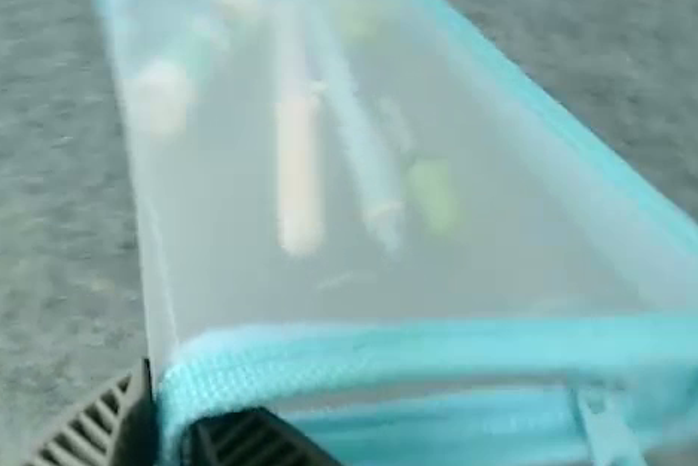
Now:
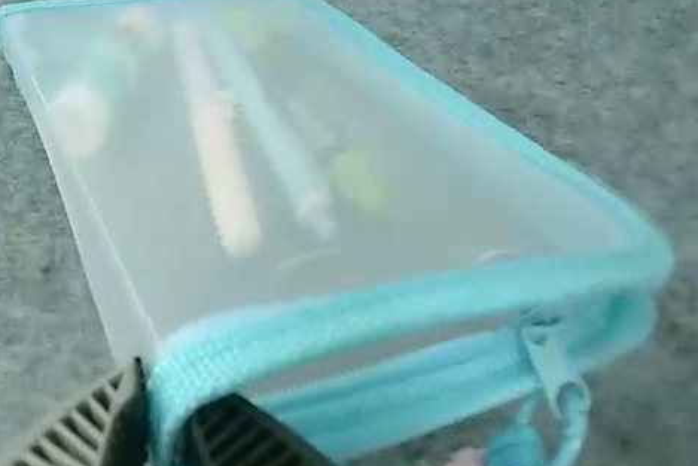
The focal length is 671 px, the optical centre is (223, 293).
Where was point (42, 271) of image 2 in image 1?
[121, 247]
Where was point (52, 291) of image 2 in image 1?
[133, 267]
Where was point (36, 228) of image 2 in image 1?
[116, 203]
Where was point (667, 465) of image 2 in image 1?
out of view
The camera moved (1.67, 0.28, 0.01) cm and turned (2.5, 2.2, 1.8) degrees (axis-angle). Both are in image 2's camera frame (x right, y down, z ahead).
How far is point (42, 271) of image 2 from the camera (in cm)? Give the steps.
Match in image 1: (121, 247)
Lens distortion: small
Without the rotation = (121, 247) rotated by (-2.5, -2.2, -1.8) degrees = (94, 280)
Parallax in x = 94 - 42 = 52 px
Pixels from centre = 94 - 223 = -129 px
Depth = (focal length * move right - pixels from centre * move ahead) / parallax = (671 * 1.67 - (-129) * 0.01) / 52 = (1120.57 - (-1.29)) / 52 = 1121.86 / 52 = 21.6 cm
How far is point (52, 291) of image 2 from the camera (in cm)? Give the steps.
Match in image 1: (133, 267)
Lens distortion: small
Without the rotation = (133, 267) rotated by (-2.5, -2.2, -1.8) degrees = (106, 299)
Parallax in x = 106 - 52 = 54 px
Pixels from centre = 106 - 223 = -117 px
Depth = (focal length * move right - pixels from centre * move ahead) / parallax = (671 * 1.67 - (-117) * 0.01) / 54 = (1120.57 - (-1.17)) / 54 = 1121.74 / 54 = 20.8 cm
